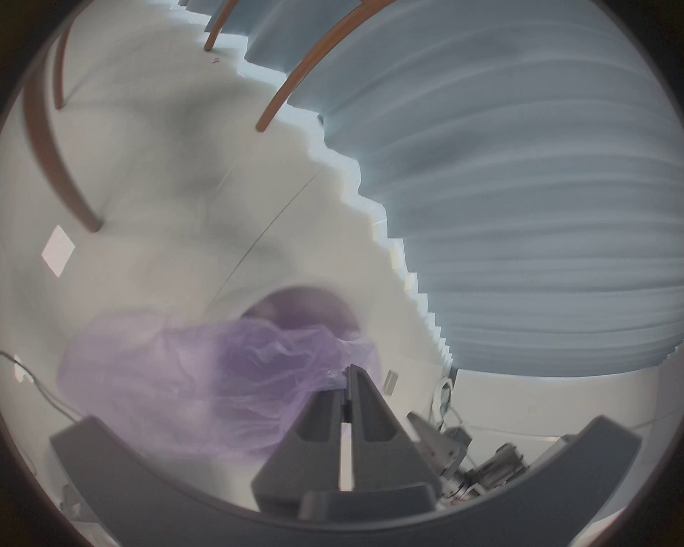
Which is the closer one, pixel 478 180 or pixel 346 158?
pixel 478 180

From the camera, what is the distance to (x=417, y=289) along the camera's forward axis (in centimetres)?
99.0

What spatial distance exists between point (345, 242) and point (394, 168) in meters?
0.279

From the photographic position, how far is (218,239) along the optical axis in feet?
1.077

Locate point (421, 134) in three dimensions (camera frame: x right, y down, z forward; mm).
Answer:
(228, -398, 422)

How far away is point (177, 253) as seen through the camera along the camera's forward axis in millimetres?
270

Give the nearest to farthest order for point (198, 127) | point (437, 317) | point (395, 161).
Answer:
point (198, 127), point (395, 161), point (437, 317)

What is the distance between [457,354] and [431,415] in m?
0.591

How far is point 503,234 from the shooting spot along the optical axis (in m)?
0.525

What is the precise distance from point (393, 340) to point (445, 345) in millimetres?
893

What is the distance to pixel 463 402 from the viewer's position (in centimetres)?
141.2

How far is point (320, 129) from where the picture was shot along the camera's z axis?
1.745 ft

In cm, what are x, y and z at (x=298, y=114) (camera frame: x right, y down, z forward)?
(-13.8, -50.5, 46.1)

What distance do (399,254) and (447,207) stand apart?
335 mm

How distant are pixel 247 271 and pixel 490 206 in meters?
0.695

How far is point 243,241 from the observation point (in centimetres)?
36.6

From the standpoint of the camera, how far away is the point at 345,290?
587 millimetres

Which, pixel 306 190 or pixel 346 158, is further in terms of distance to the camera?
pixel 346 158

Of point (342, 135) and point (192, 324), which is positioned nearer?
point (192, 324)

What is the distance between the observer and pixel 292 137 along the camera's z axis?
1.485 feet

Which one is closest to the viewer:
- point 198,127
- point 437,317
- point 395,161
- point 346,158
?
point 198,127

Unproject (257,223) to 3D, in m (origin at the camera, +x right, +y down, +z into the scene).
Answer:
(-0.191, -0.116, 0.389)

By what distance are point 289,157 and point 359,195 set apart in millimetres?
303
